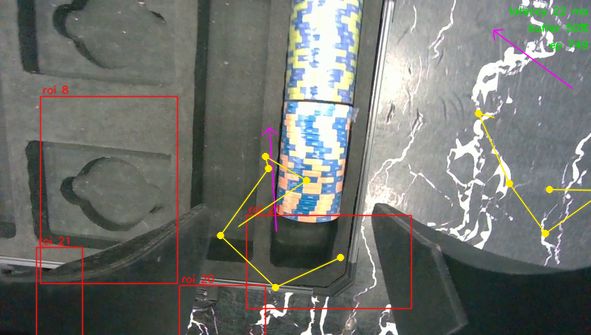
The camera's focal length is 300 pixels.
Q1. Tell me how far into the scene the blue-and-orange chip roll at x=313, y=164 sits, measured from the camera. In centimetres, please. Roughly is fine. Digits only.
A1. 17

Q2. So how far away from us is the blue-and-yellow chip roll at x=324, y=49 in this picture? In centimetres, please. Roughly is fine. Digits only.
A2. 16

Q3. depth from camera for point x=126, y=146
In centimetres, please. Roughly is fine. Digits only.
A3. 18

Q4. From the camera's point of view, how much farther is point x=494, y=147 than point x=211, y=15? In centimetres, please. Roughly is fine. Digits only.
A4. 4

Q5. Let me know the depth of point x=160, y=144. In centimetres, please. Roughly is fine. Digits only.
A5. 18

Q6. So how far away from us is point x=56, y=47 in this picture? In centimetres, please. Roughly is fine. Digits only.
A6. 18

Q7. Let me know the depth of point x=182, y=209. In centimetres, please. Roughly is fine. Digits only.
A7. 19

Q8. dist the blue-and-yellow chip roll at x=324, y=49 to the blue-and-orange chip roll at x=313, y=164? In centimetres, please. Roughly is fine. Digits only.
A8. 6

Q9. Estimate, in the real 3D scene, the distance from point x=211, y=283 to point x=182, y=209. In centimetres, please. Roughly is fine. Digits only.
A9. 5

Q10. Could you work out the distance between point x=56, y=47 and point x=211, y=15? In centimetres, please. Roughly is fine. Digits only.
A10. 10

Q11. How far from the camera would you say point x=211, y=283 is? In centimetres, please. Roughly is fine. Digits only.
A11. 20

